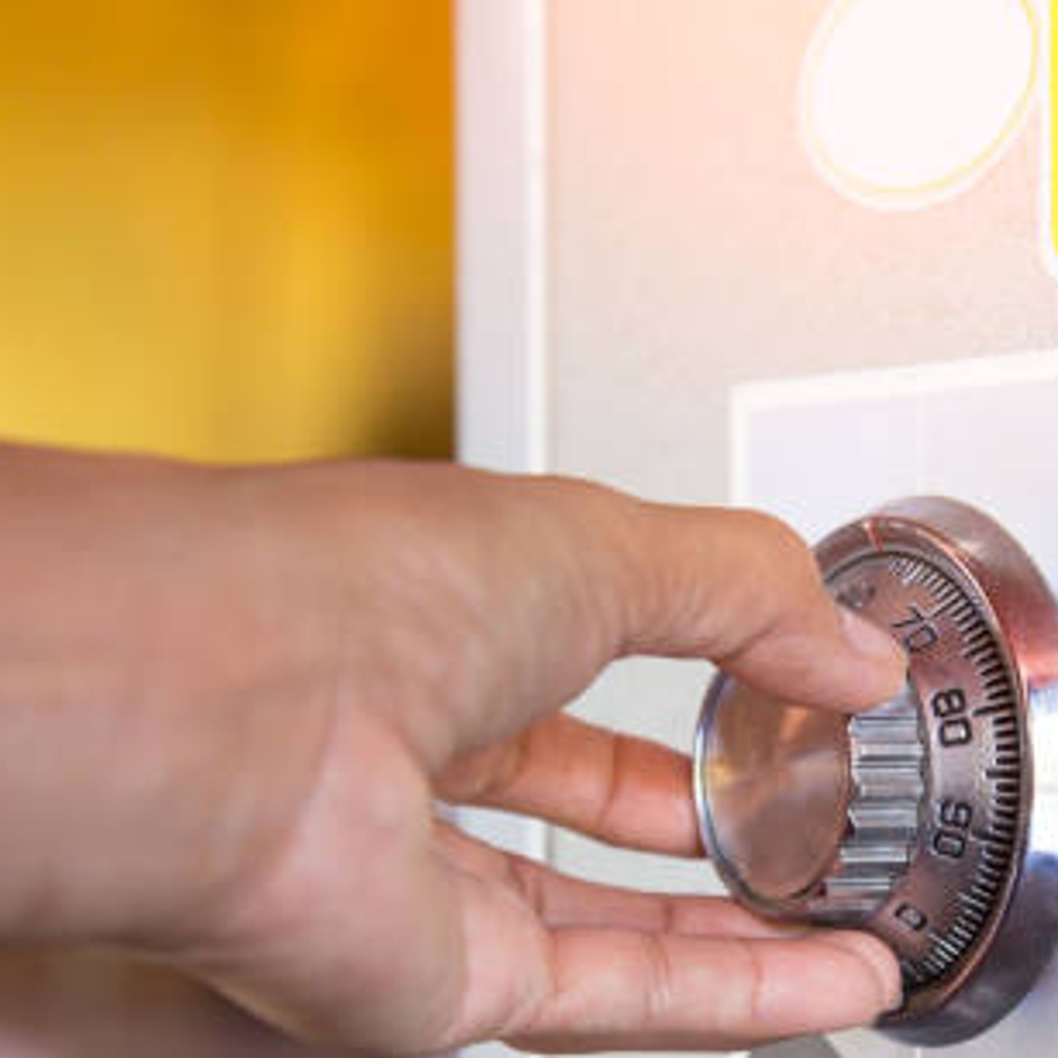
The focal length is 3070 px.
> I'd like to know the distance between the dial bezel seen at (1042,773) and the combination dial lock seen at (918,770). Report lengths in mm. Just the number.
19
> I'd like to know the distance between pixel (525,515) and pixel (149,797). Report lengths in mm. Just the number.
66
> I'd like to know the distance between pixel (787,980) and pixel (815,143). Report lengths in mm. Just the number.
137
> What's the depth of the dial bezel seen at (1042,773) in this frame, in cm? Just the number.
44.3
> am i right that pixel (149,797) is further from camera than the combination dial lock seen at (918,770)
no
